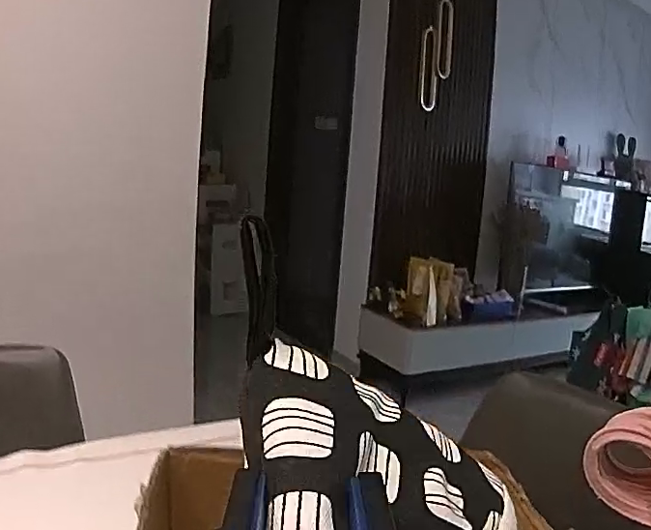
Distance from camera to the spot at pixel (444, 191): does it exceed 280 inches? No.
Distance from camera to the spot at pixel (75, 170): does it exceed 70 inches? No.
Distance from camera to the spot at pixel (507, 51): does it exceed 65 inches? Yes.
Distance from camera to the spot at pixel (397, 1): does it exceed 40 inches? Yes.
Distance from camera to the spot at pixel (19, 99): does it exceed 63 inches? No.
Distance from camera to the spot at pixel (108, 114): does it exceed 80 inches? No.
